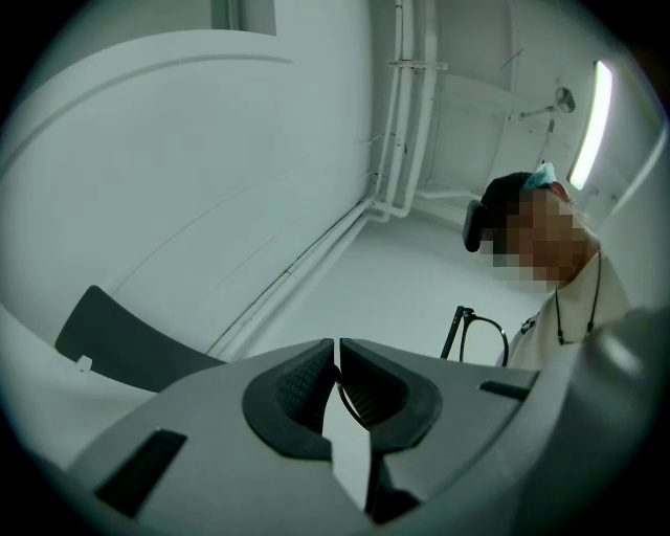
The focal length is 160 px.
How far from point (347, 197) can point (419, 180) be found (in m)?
1.06

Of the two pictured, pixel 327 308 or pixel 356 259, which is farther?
pixel 356 259

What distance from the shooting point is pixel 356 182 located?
1317mm

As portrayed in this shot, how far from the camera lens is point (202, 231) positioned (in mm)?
435

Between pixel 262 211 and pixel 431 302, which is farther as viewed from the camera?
pixel 431 302

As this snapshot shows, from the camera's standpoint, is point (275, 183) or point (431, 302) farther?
point (431, 302)

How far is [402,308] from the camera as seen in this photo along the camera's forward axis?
3.519 feet

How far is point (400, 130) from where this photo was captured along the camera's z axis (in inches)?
40.86

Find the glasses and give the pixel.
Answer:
(348,401)

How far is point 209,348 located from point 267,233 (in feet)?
2.06

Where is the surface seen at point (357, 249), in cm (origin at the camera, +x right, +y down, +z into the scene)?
(21.9, -12.9, 145.5)

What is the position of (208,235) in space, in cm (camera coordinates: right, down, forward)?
(-43.5, -9.9, 46.0)

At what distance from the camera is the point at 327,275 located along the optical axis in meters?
1.27

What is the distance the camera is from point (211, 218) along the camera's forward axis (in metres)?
0.45

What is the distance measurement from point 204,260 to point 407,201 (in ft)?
5.24

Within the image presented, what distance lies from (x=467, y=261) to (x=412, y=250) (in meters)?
0.61

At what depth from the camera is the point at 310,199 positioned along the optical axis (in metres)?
0.89

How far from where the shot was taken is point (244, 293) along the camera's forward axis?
27.77 inches
